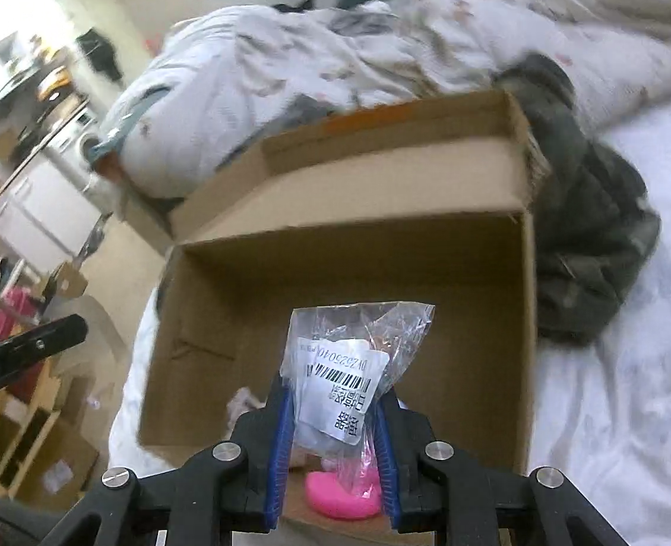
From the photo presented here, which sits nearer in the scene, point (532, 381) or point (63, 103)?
point (532, 381)

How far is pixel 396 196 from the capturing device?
23.7 cm

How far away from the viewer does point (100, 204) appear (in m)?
2.44

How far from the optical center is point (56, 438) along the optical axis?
83.8cm

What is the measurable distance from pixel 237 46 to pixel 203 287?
2.094ft

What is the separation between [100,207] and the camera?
244.8cm

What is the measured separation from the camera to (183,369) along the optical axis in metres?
0.30

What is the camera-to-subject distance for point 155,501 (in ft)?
0.20

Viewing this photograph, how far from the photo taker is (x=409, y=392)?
0.27 metres

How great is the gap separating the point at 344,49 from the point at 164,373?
0.64 m

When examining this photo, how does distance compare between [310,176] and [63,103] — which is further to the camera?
[63,103]

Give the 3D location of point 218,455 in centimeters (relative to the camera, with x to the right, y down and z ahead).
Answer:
(-2.7, 4.2, 7.4)

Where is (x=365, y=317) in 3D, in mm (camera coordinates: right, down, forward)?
(10, 14, 116)

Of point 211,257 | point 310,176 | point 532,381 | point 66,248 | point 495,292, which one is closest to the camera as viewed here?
point 532,381

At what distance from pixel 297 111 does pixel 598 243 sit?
376 mm

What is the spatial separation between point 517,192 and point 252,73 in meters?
0.59

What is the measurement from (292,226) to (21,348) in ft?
0.61

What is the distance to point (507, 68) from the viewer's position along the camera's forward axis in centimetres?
27.7

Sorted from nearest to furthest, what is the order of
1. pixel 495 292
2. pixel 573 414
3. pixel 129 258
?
pixel 573 414, pixel 495 292, pixel 129 258

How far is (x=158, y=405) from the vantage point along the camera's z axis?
0.878 feet

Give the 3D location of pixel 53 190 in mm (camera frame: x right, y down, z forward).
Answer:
(-2048, -633, 2026)

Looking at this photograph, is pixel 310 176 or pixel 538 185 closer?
pixel 538 185

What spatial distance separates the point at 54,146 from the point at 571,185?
3.06 m
